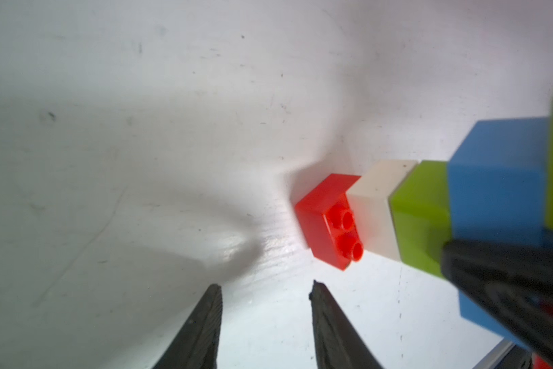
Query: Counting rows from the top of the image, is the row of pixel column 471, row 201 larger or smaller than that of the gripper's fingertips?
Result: smaller
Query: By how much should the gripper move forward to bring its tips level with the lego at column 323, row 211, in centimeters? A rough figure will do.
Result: 2
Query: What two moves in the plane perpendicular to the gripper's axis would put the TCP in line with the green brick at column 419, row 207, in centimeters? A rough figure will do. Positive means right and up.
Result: (6, 4)
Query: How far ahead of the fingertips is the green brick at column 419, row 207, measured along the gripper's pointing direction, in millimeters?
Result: 6
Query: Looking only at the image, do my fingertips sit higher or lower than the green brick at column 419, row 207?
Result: lower
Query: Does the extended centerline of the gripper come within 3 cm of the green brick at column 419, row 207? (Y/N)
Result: N
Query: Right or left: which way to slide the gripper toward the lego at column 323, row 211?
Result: right
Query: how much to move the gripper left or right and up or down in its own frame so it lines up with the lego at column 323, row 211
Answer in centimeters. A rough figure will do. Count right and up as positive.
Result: (2, 3)
